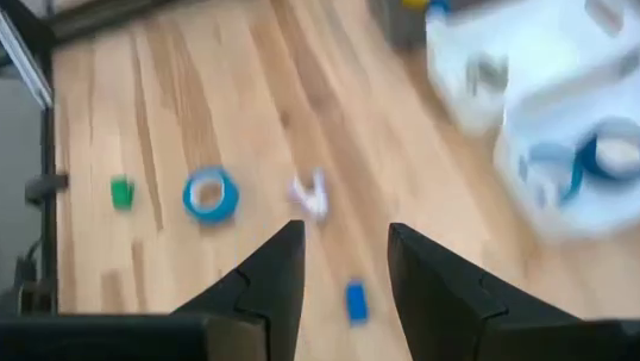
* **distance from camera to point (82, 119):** 55.4 cm
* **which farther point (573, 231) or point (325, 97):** point (325, 97)
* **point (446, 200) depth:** 43.5 cm
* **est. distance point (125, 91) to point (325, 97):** 30.1 cm
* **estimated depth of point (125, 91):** 56.3 cm
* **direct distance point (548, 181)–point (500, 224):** 6.7 cm
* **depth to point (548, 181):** 40.9 cm
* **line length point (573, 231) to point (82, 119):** 62.4 cm
